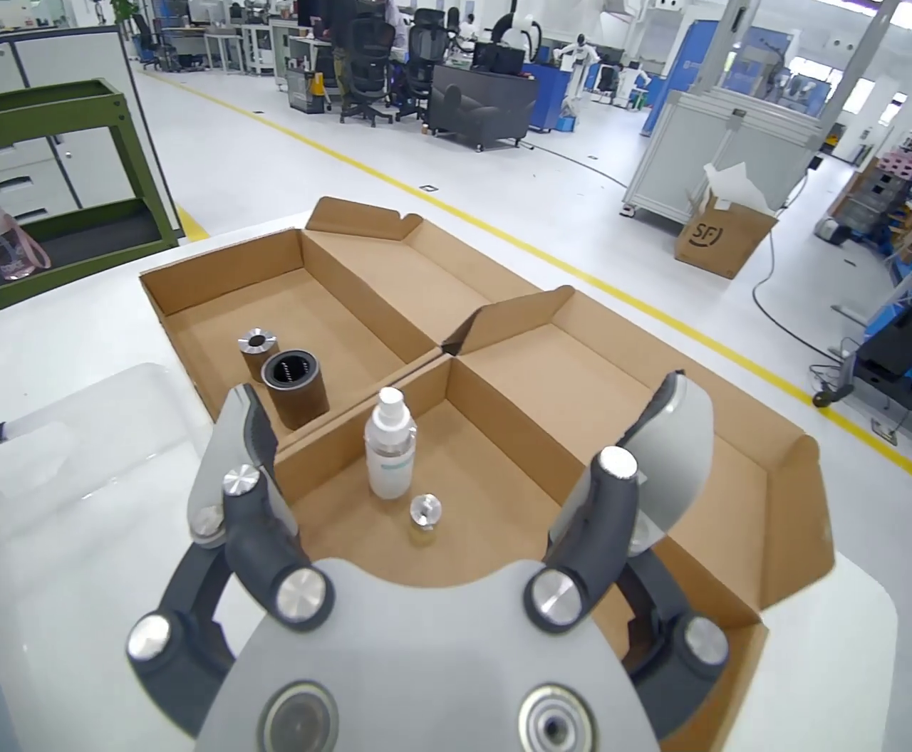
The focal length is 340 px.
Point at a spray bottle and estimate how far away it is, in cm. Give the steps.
Location: (389, 455)
Edges: (365, 444), (415, 444)
Apparent size = 415 - 365 = 50 px
Real size ~ 3.7 cm
Distance = focal length * real size / apparent size = 340 * 3.7 / 50 = 25.2 cm
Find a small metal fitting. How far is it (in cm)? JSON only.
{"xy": [427, 510], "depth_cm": 26.2}
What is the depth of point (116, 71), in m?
1.114
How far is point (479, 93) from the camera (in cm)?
289.1
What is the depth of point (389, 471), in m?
0.269
